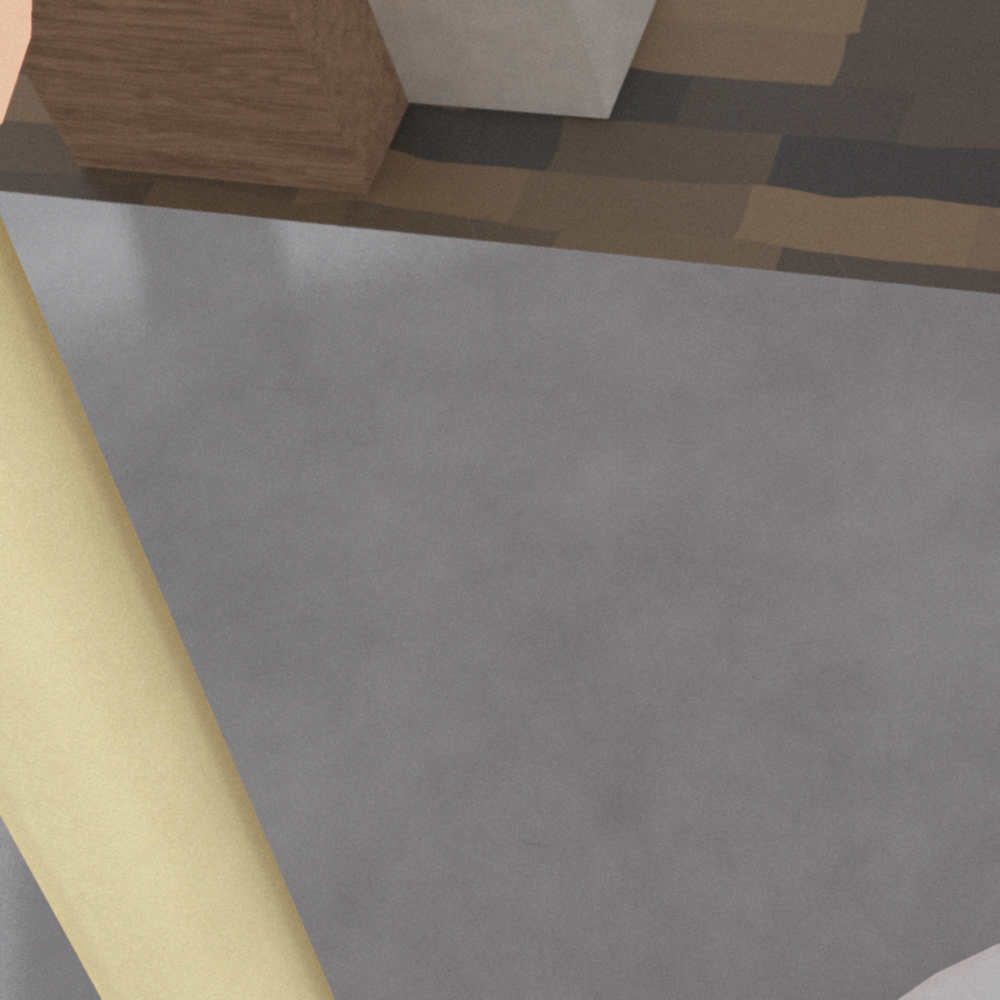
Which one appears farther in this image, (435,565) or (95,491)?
(435,565)

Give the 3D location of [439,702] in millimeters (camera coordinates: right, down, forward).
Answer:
(-19, 65, 814)

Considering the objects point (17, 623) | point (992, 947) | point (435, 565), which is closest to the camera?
point (17, 623)

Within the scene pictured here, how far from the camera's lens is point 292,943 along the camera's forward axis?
0.475 meters

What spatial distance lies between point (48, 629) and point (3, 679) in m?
0.012

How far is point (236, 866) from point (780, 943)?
0.321 m

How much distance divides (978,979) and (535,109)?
1580 millimetres

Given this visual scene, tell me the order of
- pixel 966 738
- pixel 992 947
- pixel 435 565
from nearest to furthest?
pixel 992 947, pixel 966 738, pixel 435 565

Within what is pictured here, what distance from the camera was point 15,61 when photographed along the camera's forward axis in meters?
0.330

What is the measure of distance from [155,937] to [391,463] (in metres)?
0.440

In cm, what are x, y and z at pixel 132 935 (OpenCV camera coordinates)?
(-6.4, 7.6, 44.4)

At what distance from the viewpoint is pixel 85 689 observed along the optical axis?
1.309 feet

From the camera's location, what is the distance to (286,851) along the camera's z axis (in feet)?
2.613

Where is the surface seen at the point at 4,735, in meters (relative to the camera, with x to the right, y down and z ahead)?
(-0.078, 0.037, 0.404)

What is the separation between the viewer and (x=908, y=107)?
2.105 meters

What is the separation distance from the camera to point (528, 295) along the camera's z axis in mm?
903

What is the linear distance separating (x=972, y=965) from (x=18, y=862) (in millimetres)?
310

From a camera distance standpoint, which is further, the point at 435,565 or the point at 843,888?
the point at 435,565

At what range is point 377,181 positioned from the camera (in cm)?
221.1

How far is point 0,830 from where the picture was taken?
0.828 meters

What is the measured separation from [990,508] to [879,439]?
0.046 metres

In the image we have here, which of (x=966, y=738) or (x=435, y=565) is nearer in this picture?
(x=966, y=738)

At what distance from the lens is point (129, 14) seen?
2098 mm
